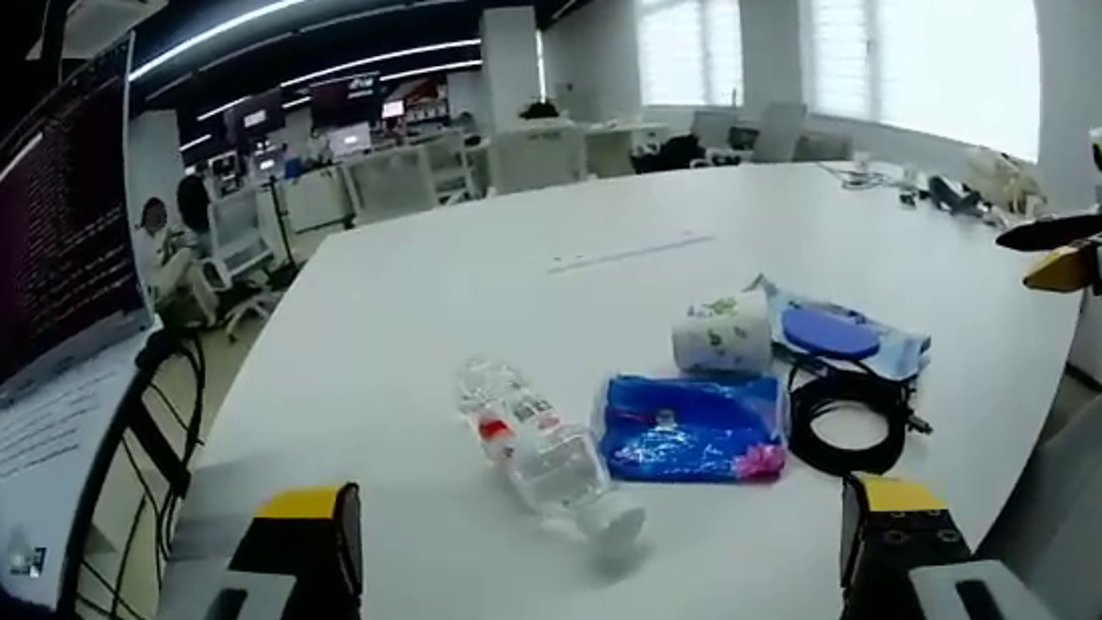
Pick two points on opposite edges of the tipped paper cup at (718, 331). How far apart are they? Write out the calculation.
Physical size ≈ 7.9 cm
Opposite edges: (672, 331), (769, 331)
Size in the image = 769 - 672 = 97 px
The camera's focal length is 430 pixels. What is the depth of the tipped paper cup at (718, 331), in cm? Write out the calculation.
Distance = focal length * physical size / size in the image = 430 * 7.9 / 97 = 35.0 cm
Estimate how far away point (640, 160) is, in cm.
277.5
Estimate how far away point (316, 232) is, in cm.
434.3
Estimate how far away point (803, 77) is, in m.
2.416
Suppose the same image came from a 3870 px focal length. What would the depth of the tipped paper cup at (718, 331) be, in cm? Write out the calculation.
Distance = focal length * physical size / size in the image = 3870 * 7.9 / 97 = 315.2 cm
